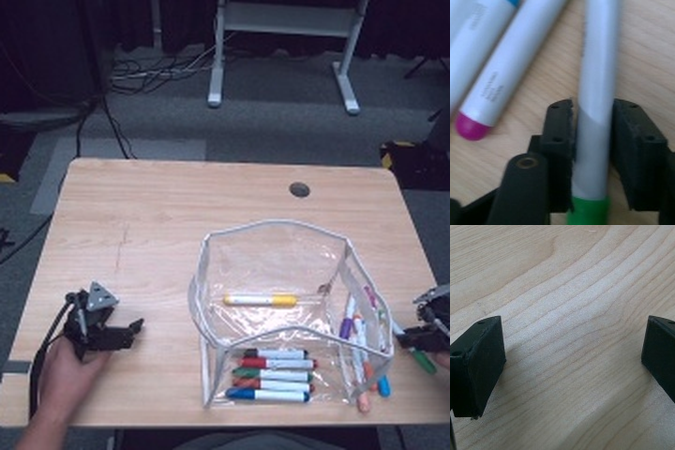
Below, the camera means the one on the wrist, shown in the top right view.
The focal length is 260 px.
**Who's closer to the camera, the green marker at (x=594, y=79) or the spot at (x=523, y=90)?**
the green marker at (x=594, y=79)

**Who's closer to the camera, the spot at (x=478, y=24) or the spot at (x=642, y=151)?**
the spot at (x=642, y=151)

**how far is the green marker at (x=594, y=79) from the spot at (x=478, y=24) in real life**
5.2 cm

**What distance separates the spot at (x=642, y=151) from the spot at (x=513, y=29)?**
6.8 cm

**In this photo, does the spot at (x=484, y=138) lie less than 16 cm from the point the shot was taken from?**
yes

**Give me the range from the camera to the spot at (x=513, y=29).**
10.1 cm

**depth of the spot at (x=612, y=62)**
10.3 cm

**I'd like the distance from the camera to the spot at (x=536, y=64).**
11.4 cm

